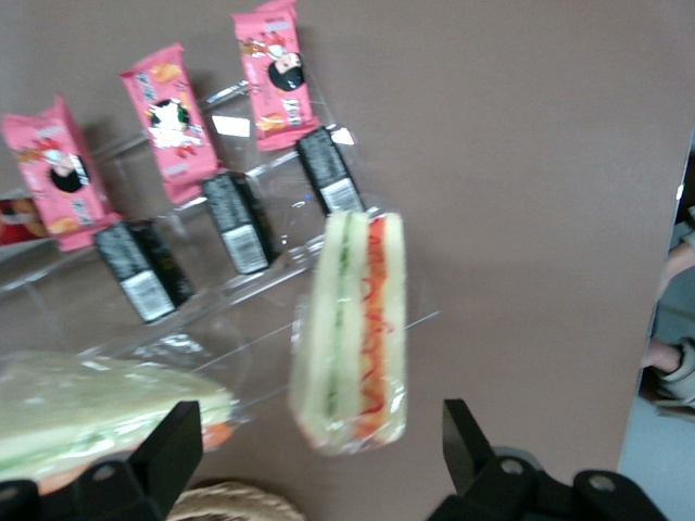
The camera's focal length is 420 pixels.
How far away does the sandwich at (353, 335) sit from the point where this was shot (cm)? 22.7 cm.
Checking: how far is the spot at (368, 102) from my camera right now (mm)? 423 mm.
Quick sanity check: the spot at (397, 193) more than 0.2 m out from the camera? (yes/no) Yes
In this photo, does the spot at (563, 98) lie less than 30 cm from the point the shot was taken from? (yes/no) No
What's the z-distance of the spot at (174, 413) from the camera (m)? Close to 0.129 m.
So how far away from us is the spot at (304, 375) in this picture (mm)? Its depth is about 219 mm.
